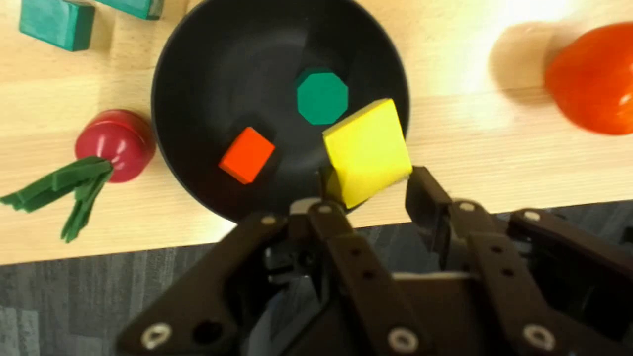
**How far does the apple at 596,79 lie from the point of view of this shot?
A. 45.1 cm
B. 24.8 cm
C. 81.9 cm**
B

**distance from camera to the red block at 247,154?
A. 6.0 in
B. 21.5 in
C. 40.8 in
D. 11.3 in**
D

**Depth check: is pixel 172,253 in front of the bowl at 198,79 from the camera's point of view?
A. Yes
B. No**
B

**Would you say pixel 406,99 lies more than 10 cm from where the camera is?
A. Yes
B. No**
A

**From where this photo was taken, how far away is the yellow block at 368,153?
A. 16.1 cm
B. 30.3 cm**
A

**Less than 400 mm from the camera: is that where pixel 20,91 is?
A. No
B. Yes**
B

